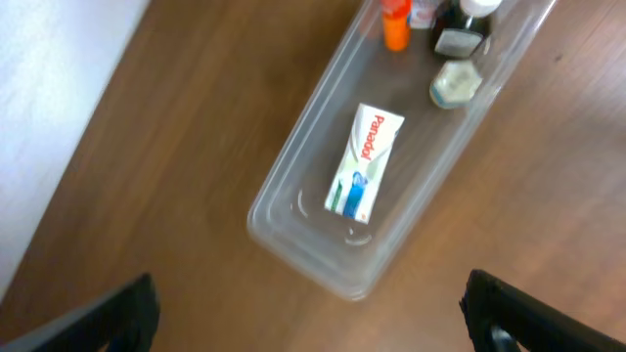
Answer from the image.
Operator: In a straight line, how far is the dark bottle at (462, 25) from the fingertips in inches?
Robot: approximately 11 inches
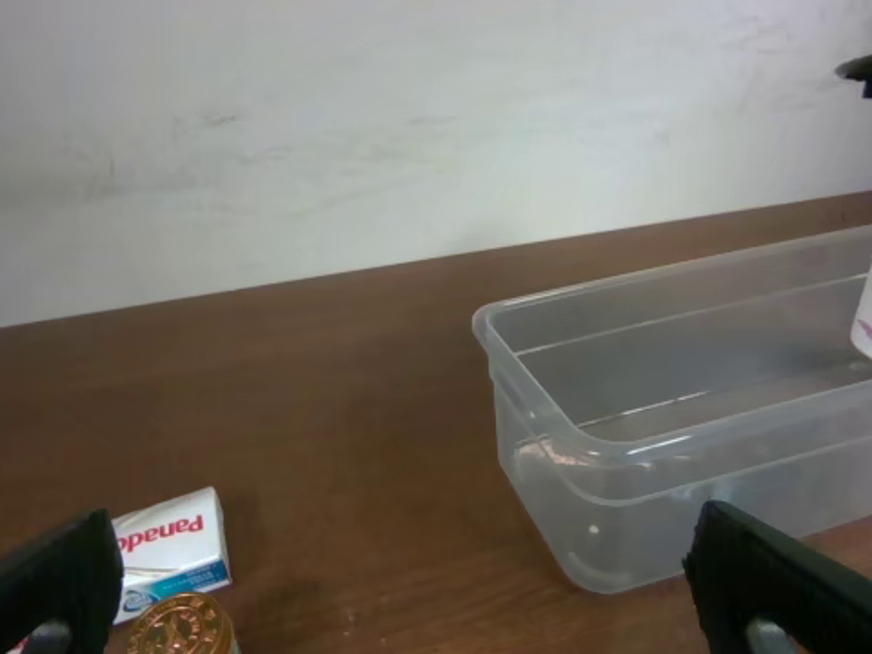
Operator: In a straight line, how far is the small gold-lidded jar from the fingertips in inches?
Robot: approximately 7 inches
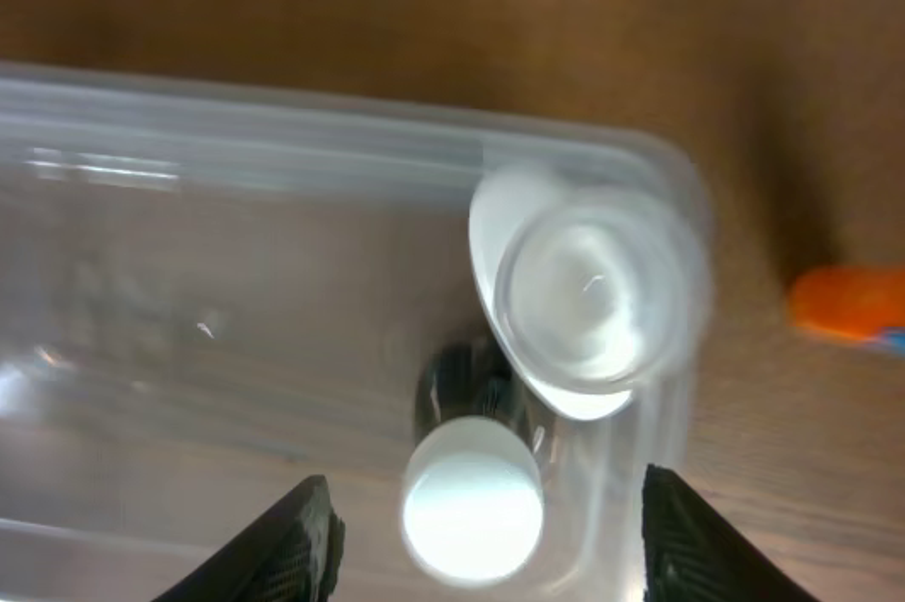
Operator: In a straight line, how far is the white cap at (472, 494) from the fingertips in inches?
Robot: approximately 1 inch
